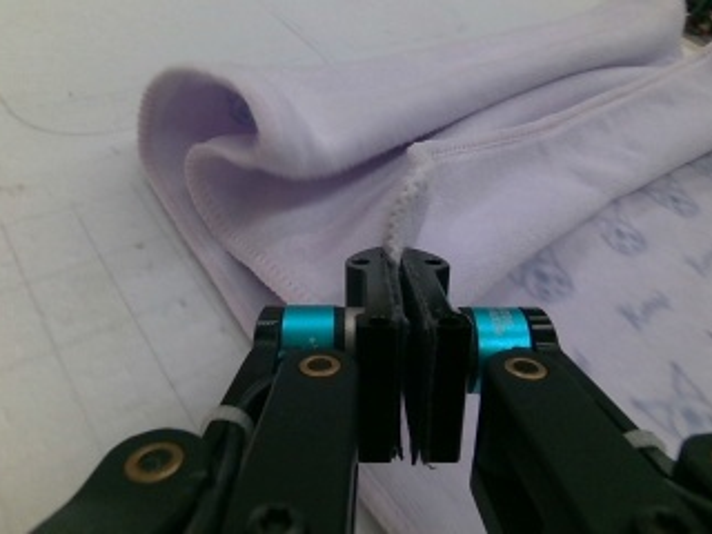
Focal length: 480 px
### What distance is the point at (439, 412) from the camera at, in inches?
~3.1 inches

### Distance, the point at (439, 412) to the point at (517, 437), in inches?
~0.7 inches

### The point at (301, 354) — depth, in inches?
~2.9 inches

### Estimate the camera's range to the point at (334, 245). Give it in inches.
~5.5 inches

### Looking at this photo, what's the depth of the point at (566, 225), in inches?
~7.3 inches

### In the actual world, the point at (312, 328) is how far from the point at (566, 225), in inches?
~5.4 inches

### Please report the distance between the lens and the point at (312, 328). Give it in inches.
~3.3 inches

### Check if the point at (517, 437) is closer to camera than the point at (624, 239).
yes

